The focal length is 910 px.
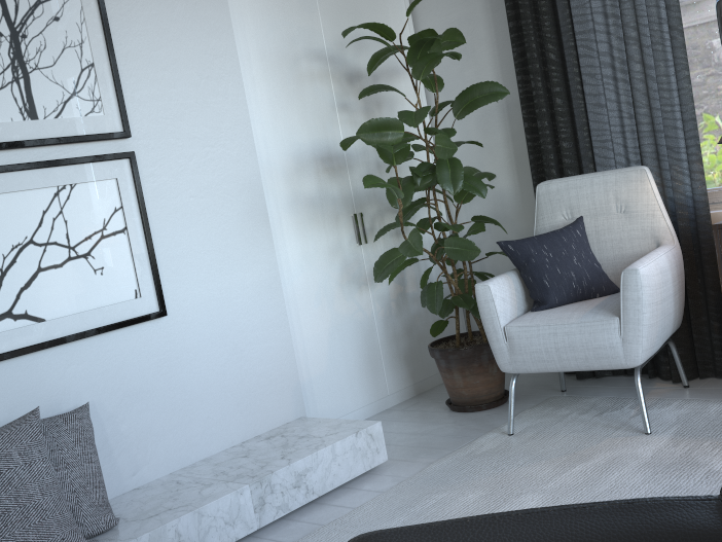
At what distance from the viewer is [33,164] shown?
8.49 ft

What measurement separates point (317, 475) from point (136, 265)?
33.4 inches

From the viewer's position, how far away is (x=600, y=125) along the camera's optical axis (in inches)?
136

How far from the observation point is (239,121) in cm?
317

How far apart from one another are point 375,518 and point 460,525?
1.33 m

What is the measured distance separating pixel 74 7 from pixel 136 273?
31.9 inches

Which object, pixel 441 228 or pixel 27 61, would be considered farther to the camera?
pixel 441 228

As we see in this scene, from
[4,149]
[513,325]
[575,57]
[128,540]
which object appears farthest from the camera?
[575,57]

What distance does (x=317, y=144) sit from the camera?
359cm

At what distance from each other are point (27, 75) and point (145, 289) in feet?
2.34

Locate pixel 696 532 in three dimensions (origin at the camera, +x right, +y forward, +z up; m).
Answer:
(0.44, 1.19, -0.34)

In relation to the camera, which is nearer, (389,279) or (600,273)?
(600,273)

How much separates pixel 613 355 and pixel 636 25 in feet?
4.04

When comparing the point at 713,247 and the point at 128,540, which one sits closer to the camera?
the point at 128,540

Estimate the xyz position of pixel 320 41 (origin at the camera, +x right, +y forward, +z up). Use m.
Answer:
(-0.16, 3.64, 0.92)

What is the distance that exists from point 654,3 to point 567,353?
1310 millimetres

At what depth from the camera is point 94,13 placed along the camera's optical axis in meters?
2.77

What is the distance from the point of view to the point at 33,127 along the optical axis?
2.60m

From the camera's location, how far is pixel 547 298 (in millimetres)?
3108

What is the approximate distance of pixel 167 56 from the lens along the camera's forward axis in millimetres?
2971

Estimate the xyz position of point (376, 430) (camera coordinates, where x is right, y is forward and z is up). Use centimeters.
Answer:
(5, 301, -52)

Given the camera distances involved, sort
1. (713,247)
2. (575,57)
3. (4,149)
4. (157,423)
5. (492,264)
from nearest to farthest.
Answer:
(4,149)
(157,423)
(713,247)
(575,57)
(492,264)

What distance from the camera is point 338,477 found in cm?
287
